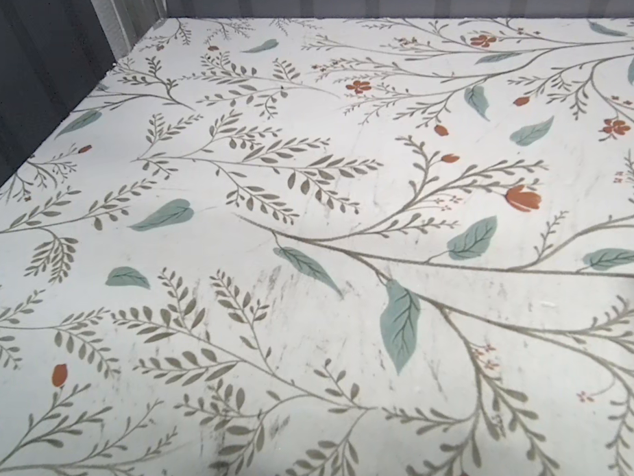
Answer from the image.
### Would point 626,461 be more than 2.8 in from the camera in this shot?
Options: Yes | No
Yes

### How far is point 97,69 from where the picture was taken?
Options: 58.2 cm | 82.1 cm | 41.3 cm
41.3 cm

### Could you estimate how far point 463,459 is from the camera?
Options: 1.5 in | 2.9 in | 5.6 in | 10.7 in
5.6 in

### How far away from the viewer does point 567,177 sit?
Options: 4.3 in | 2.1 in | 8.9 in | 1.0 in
8.9 in

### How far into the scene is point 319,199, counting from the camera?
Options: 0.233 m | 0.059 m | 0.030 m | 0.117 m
0.233 m

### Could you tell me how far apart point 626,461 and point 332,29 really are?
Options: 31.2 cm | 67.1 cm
31.2 cm

